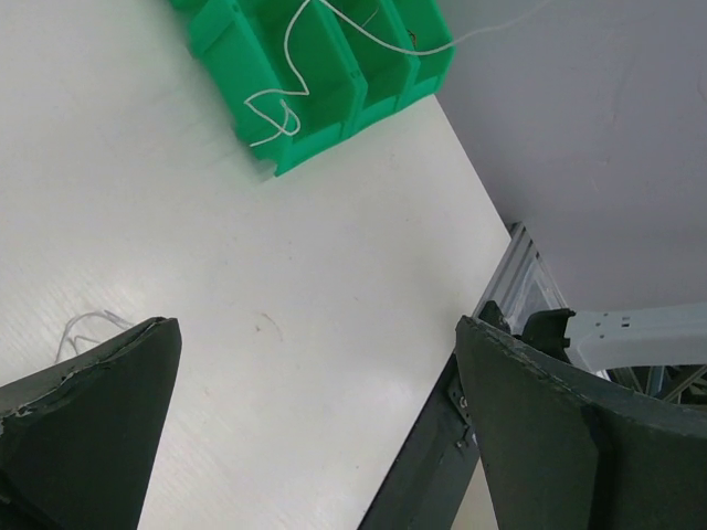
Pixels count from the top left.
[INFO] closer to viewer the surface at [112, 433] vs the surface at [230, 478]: The surface at [112, 433].
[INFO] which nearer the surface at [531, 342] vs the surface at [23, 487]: The surface at [23, 487].
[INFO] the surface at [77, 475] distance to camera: 8.5 cm.
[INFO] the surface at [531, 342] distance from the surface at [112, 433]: 60.0 cm.
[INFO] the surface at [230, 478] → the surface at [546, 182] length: 68.1 cm.
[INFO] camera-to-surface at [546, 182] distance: 82.5 cm.
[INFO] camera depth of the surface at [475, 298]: 73.5 cm.
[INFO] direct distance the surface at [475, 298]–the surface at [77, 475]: 69.1 cm.
